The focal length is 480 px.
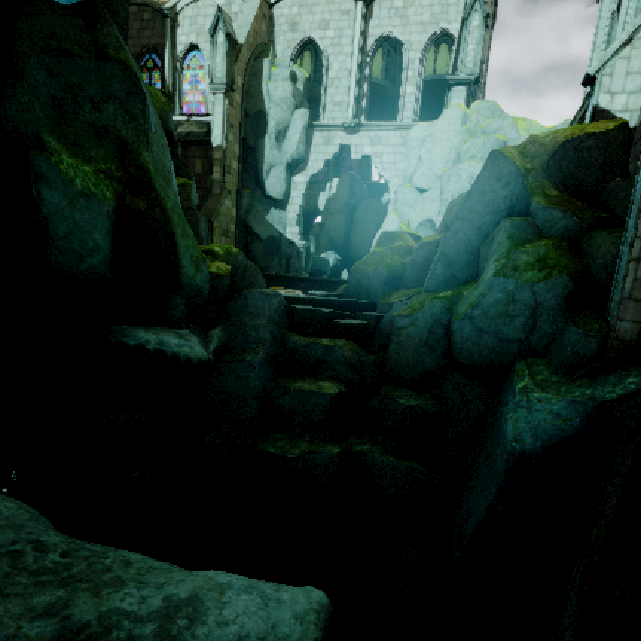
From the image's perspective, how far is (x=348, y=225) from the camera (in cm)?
4240

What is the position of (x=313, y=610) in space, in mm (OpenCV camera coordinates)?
(-70, 2759, 4207)

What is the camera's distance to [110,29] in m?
9.61

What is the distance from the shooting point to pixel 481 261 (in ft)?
34.7

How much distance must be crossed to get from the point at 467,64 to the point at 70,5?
58.0ft

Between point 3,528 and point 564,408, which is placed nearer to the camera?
point 3,528

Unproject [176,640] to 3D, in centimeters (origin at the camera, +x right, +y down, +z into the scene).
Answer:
(-119, 265, 363)

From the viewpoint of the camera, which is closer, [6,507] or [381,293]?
[6,507]

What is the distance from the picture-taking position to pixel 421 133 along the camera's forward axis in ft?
73.2

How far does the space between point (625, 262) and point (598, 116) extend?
6.31 metres

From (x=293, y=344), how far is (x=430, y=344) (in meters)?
3.09

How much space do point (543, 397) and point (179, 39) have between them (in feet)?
105

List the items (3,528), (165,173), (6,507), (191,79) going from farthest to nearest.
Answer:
(191,79) > (165,173) > (6,507) > (3,528)

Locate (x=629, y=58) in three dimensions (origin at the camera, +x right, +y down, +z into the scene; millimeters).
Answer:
(7398, -6143, 12283)

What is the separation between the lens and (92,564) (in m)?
4.63

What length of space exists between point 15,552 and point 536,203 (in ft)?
34.7

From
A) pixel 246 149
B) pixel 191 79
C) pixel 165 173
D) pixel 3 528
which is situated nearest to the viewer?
pixel 3 528

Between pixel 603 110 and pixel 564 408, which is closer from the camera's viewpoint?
pixel 564 408

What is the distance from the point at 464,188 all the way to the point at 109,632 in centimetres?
1899

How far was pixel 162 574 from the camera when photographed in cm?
479

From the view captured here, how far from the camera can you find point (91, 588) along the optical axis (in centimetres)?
416

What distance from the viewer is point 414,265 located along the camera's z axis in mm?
13142

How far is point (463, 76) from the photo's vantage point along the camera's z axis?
71.3 ft
